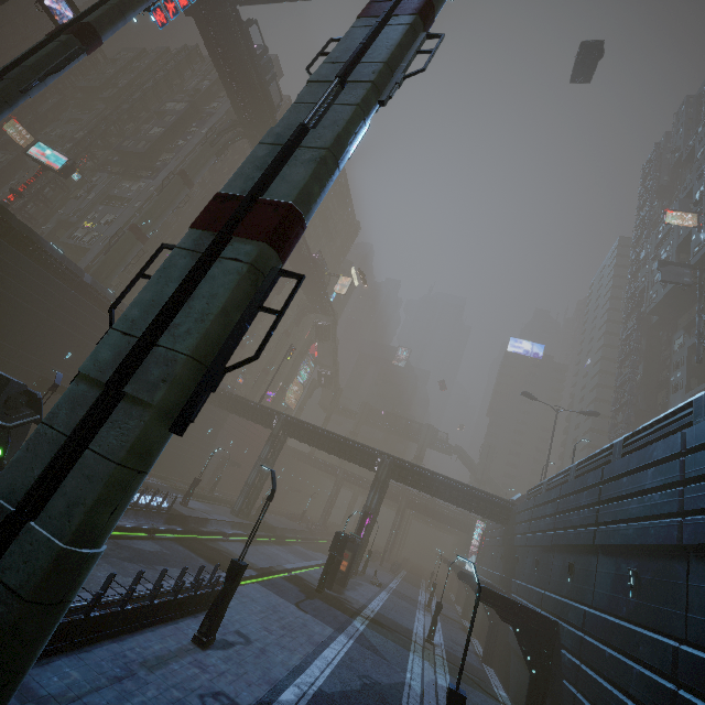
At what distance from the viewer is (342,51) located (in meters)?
9.85

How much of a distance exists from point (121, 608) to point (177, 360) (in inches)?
347

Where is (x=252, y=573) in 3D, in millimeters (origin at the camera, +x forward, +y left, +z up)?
(22719, 6425, -14235)

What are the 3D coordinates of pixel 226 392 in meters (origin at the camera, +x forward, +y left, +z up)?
(45.41, 16.25, -5.18)

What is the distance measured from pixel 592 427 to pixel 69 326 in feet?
250

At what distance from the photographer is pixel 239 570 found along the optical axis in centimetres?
1200

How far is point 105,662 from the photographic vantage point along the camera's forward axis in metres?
8.70

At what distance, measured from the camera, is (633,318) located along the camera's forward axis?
54125 millimetres

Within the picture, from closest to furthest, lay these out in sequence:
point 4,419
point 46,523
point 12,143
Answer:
1. point 46,523
2. point 4,419
3. point 12,143

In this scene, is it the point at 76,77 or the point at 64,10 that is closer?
the point at 64,10

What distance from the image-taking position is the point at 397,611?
28875 millimetres

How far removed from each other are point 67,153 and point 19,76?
1791 inches

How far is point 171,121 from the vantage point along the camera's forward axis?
48.7 meters

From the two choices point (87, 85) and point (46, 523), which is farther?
point (87, 85)

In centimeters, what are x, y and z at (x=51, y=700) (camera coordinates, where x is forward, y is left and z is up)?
(705, 602, -695)

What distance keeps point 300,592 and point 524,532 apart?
56.4ft

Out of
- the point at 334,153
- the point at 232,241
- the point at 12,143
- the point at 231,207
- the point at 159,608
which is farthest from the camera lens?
the point at 12,143

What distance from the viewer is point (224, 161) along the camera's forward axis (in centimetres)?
5438

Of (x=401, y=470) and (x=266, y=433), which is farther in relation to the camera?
(x=266, y=433)

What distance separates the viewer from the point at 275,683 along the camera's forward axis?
438 inches

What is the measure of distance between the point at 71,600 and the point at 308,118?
392 inches

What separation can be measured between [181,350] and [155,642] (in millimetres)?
10179

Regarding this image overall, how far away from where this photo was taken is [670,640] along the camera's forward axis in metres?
9.39
